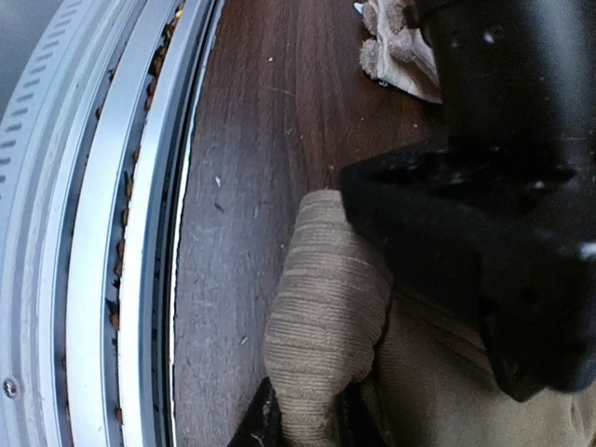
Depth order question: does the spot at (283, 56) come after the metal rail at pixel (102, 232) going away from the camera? yes
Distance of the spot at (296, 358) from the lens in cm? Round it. 8cm
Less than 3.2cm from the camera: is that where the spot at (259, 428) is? no
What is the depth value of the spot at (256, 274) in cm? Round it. 12cm
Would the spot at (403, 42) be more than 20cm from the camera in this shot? no
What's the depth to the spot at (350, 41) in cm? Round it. 15cm
